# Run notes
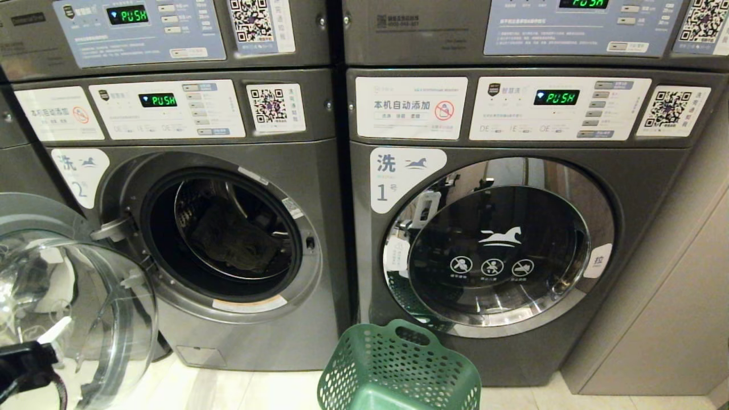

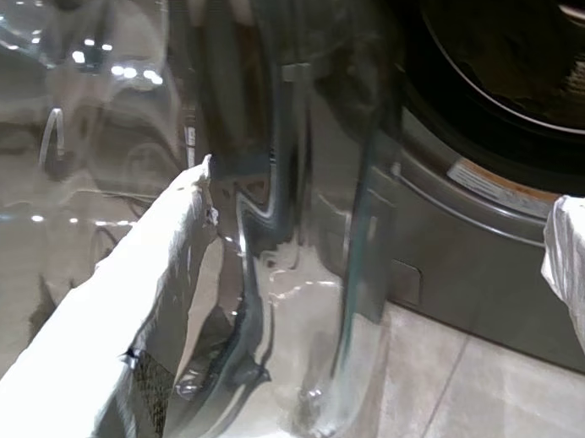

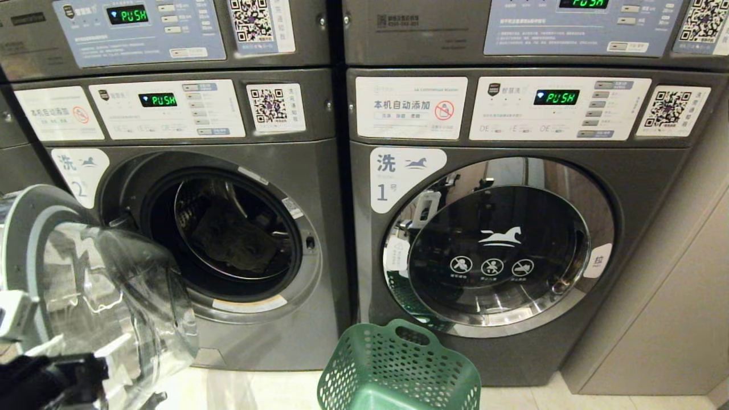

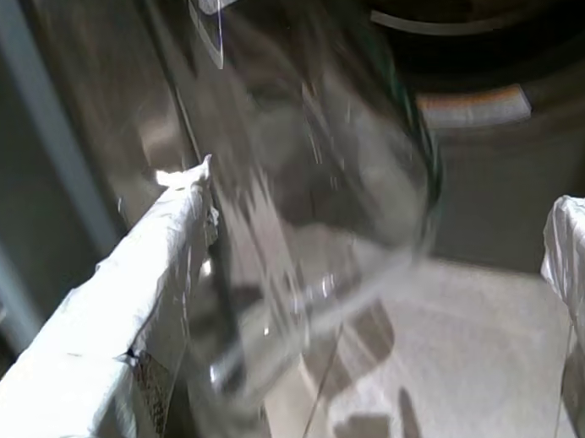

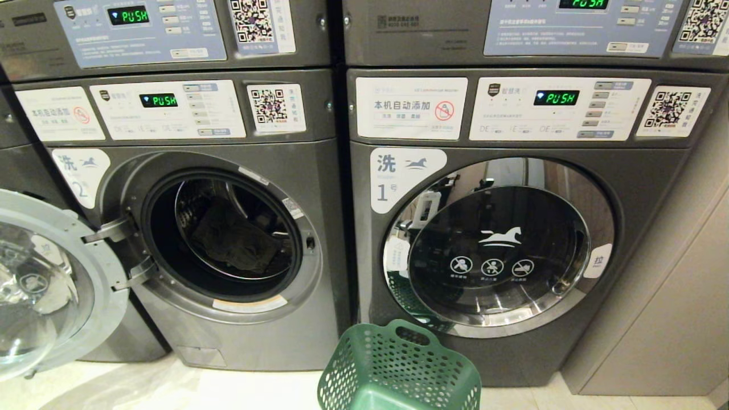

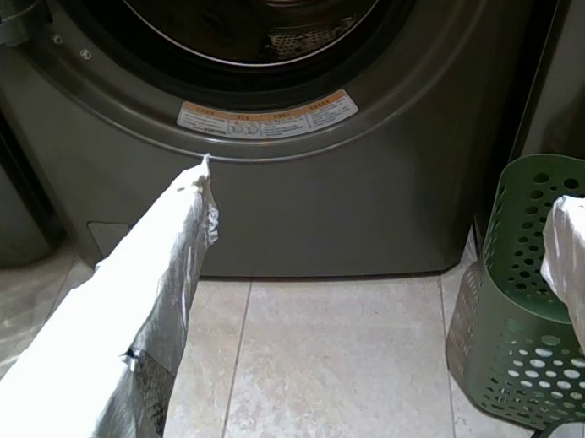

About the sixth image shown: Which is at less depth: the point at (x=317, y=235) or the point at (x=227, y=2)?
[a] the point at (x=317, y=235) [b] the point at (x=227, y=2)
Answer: a
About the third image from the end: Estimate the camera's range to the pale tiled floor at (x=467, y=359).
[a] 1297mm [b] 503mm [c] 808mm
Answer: c
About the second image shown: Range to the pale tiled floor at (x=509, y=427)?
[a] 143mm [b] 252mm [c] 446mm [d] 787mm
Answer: d
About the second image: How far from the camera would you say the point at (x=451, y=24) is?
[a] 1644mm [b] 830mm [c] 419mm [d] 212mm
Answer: b
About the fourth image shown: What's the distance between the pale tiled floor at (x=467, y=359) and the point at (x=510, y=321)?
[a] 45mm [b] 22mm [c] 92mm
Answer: c
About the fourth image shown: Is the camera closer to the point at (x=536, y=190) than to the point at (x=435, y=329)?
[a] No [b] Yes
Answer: b
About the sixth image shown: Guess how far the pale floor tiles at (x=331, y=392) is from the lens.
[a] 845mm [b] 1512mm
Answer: a
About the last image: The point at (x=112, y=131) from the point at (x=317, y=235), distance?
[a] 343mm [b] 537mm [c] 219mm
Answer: a
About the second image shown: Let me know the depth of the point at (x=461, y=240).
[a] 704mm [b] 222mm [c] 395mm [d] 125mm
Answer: a
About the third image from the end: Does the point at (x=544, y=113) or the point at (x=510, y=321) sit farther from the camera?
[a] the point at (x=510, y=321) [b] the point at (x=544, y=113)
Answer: a
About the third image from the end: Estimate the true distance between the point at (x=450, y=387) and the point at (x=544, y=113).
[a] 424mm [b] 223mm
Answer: a
